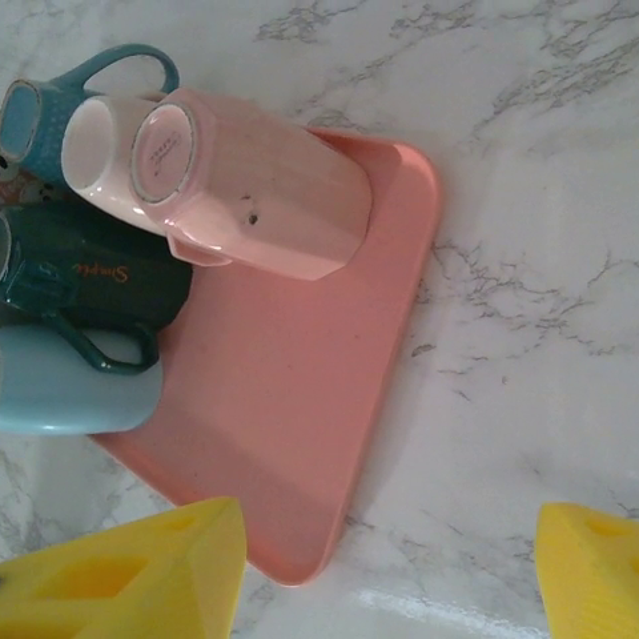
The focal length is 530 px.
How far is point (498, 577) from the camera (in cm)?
26.0
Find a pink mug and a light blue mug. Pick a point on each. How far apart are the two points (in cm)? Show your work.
Pink mug: pixel (237, 185), depth ≈ 23.3 cm
Light blue mug: pixel (28, 385), depth ≈ 32.2 cm
Difference across the image ≈ 18.5 cm
Depth difference = 32.2 − 23.3 = 8.9 cm
Total distance = √(difference across the image² + depth difference²) = √(18.5² + 8.9²) = 20.5 cm
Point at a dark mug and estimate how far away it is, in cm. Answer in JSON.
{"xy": [69, 265], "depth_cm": 31.6}
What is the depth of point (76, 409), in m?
0.348
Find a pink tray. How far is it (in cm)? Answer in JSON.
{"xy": [278, 362], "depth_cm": 33.7}
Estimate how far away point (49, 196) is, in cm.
37.5
